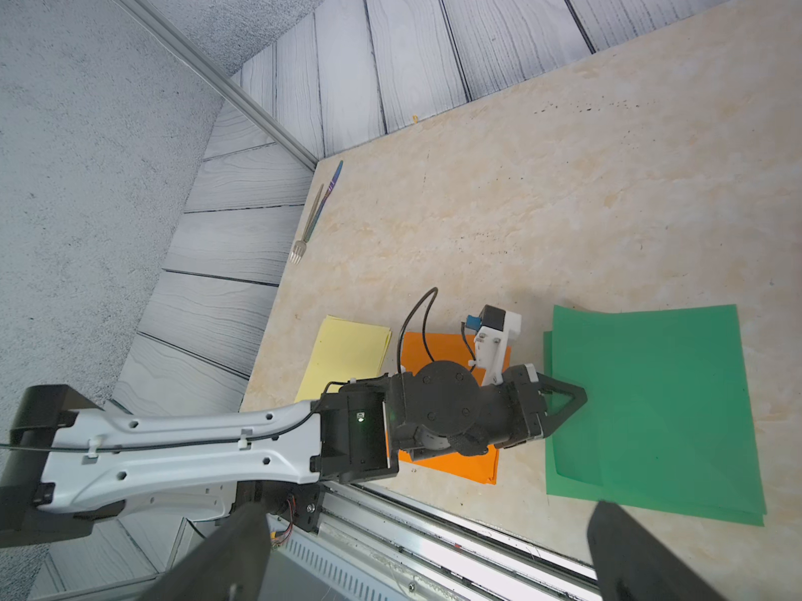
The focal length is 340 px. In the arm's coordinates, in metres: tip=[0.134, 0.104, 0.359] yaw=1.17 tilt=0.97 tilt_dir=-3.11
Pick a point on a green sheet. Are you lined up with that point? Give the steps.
Green sheet: at (656, 447)
Spot straight below the gripper: (600, 475)
Error right in the picture ≈ 0.059 m
Error up in the picture ≈ 0.026 m
Picture right, in the arm's axes = (cos(yaw), sin(yaw)) = (cos(1.17), sin(1.17)) = (0.390, 0.921)
Picture up, in the arm's axes = (-sin(yaw), cos(yaw)) = (-0.921, 0.390)
Move = error right · picture right + error up · picture up = 0.059 · (0.390, 0.921) + 0.026 · (-0.921, 0.390) = (-0.001, 0.064) m
Goal = tip + move = (0.134, 0.104) + (-0.001, 0.064) = (0.133, 0.168) m
Distance to move = √((-0.001)² + 0.064²) = 0.064 m
Lined up (within 0.02 m)? 0.064 ≥ 0.02, so no
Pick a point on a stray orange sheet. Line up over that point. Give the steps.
Stray orange sheet: at (476, 468)
Spot straight below the gripper: (600, 475)
Error right in the picture ≈ -0.148 m
Error up in the picture ≈ 0.004 m
Picture right, in the arm's axes = (cos(yaw), sin(yaw)) = (cos(1.17), sin(1.17)) = (0.390, 0.921)
Picture up, in the arm's axes = (-sin(yaw), cos(yaw)) = (-0.921, 0.390)
Move = error right · picture right + error up · picture up = -0.148 · (0.390, 0.921) + 0.004 · (-0.921, 0.390) = (-0.061, -0.135) m
Goal = tip + move = (0.134, 0.104) + (-0.061, -0.135) = (0.073, -0.031) m
Distance to move = √((-0.061)² + (-0.135)²) = 0.148 m
Lined up before the move (within 0.02 m)? 0.148 ≥ 0.02, so no
